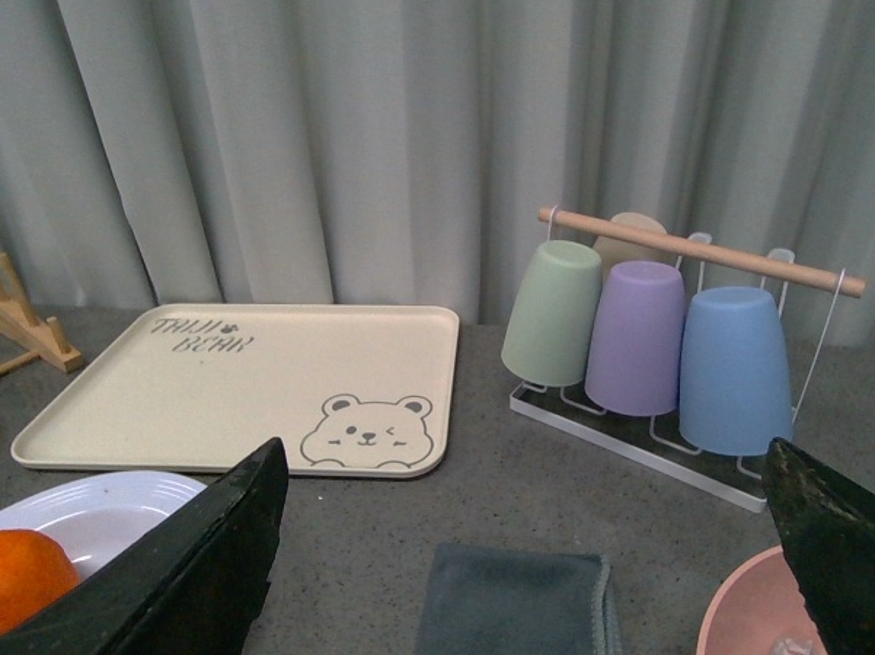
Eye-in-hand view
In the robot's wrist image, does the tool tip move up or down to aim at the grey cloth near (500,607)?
Down.
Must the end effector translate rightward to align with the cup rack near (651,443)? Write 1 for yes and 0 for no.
1
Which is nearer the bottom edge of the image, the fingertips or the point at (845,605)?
The point at (845,605).
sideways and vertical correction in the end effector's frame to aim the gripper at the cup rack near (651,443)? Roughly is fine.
15 centimetres to the right; 26 centimetres down.
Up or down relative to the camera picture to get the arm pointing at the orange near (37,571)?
Down.
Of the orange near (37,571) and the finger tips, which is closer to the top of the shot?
The finger tips.
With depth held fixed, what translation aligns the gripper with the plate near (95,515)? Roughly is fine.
28 centimetres to the left; 26 centimetres down.
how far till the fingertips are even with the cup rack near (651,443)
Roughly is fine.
30 centimetres.
